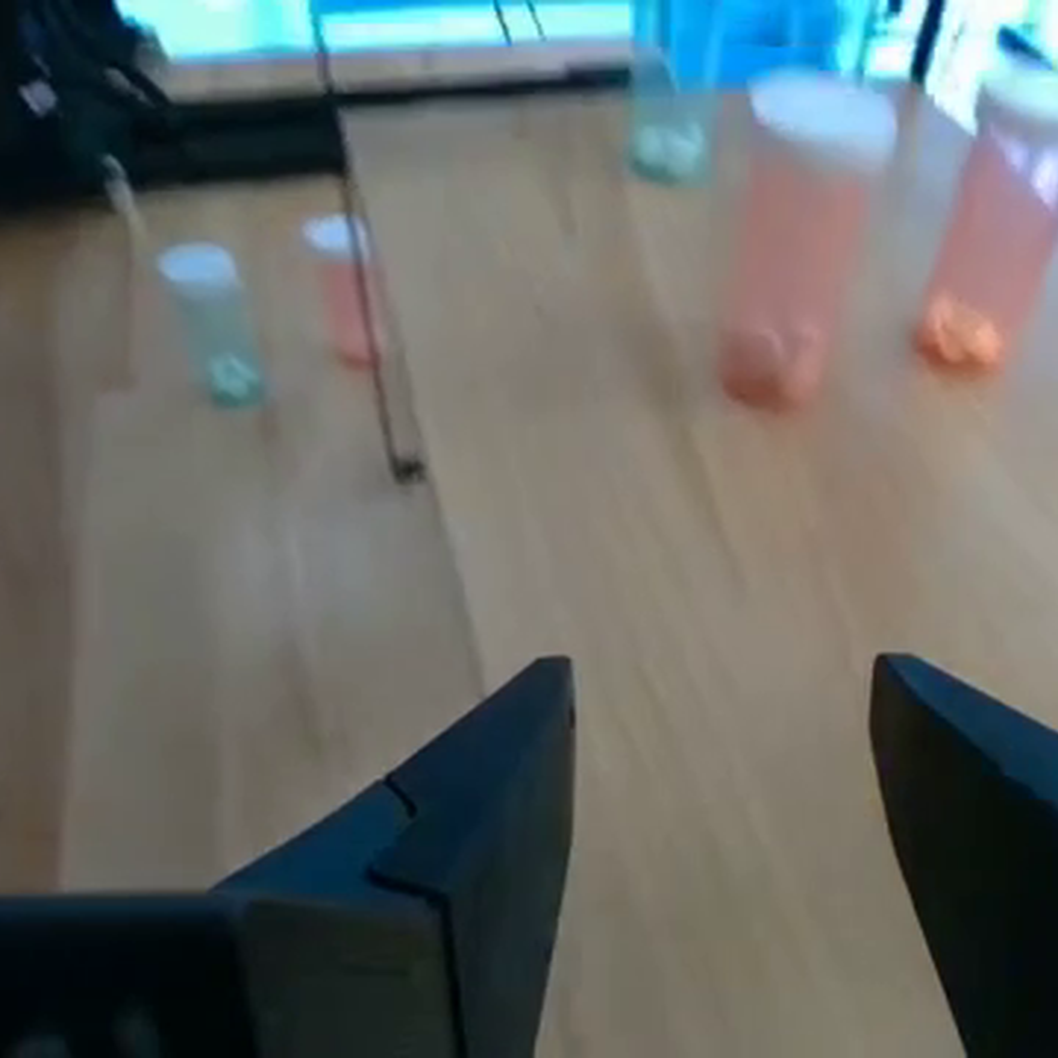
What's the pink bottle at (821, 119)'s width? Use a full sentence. The true width of the pink bottle at (821, 119) is 0.023 m.
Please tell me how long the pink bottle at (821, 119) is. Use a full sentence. The maximum extent of the pink bottle at (821, 119) is roughly 0.065 m.
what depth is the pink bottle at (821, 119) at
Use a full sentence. Along the camera's viewing axis, the pink bottle at (821, 119) is 0.167 m out.
